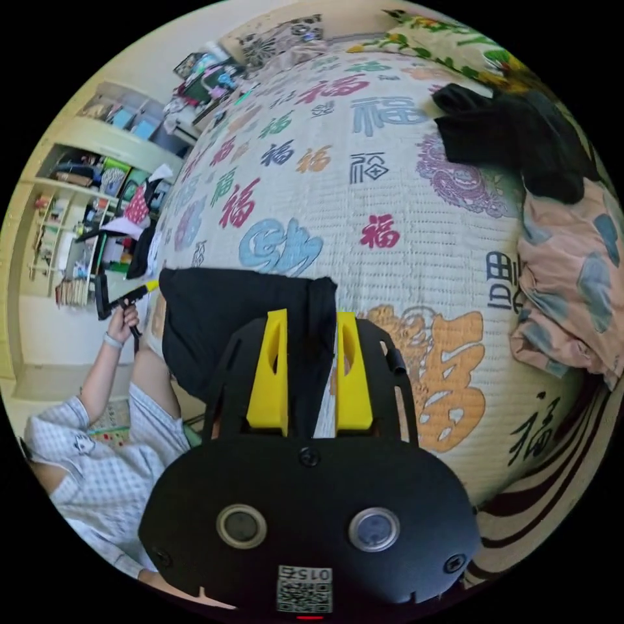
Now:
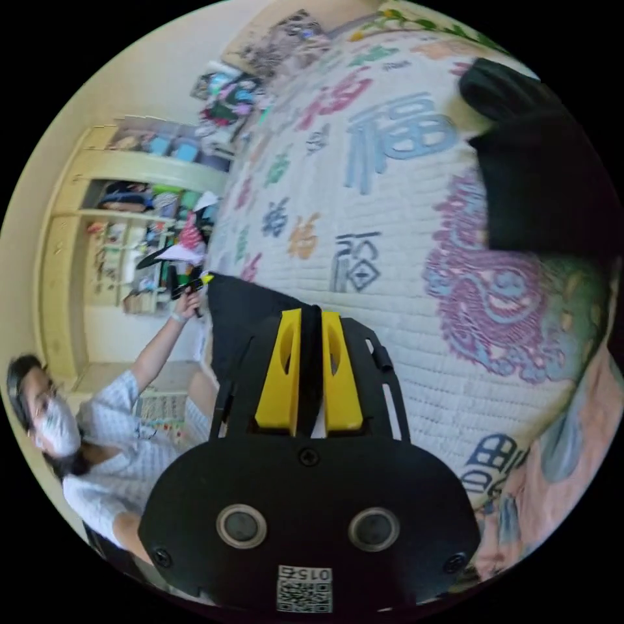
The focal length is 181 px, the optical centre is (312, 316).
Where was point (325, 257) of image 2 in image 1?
[339, 166]
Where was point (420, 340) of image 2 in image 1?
[423, 198]
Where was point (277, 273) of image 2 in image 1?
[282, 186]
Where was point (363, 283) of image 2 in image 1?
[375, 175]
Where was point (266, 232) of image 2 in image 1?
[265, 164]
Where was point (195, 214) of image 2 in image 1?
[147, 185]
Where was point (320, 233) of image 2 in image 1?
[332, 155]
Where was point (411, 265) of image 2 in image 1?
[407, 166]
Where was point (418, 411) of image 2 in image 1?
[438, 240]
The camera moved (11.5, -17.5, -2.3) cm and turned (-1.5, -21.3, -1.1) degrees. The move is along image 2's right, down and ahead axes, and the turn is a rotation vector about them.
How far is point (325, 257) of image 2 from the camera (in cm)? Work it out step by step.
In image 1: (339, 166)
Lens distortion: too large to triangulate
Estimated depth ≈ 22.2 cm
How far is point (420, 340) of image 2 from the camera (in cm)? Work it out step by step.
In image 1: (423, 198)
Lens distortion: too large to triangulate
Estimated depth ≈ 13.6 cm
